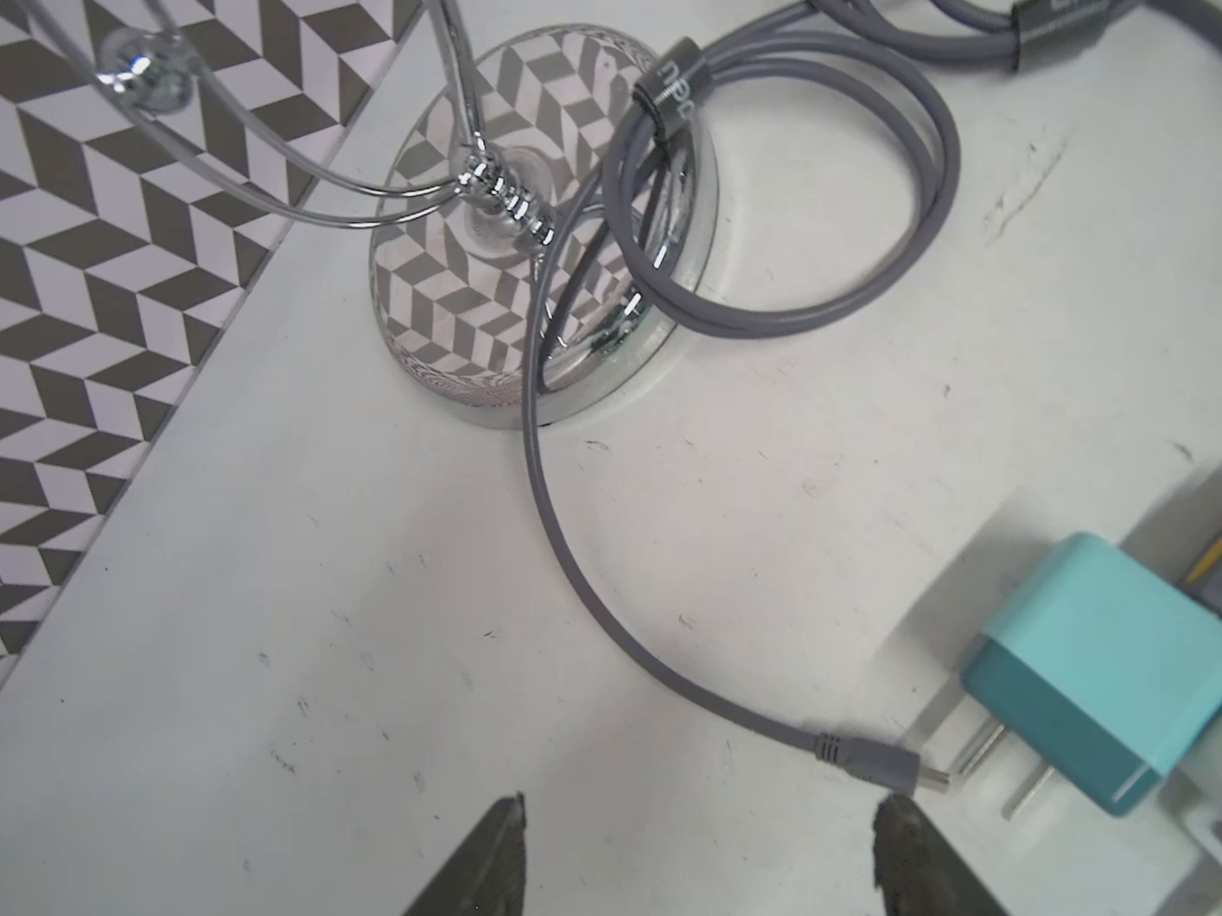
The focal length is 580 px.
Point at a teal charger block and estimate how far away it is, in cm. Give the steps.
Pixel: (1110, 664)
Opposite edges: (1035, 750), (1172, 586)
Size in the image = √((1172 − 1035)² + (750 − 586)²) = 214 px
Physical size ≈ 4.5 cm
Distance from the camera = focal length × physical size / size in the image = 580 × 4.5 / 214 = 12.2 cm
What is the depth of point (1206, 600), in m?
0.128
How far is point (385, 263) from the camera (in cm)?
25.3
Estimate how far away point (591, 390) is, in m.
0.218
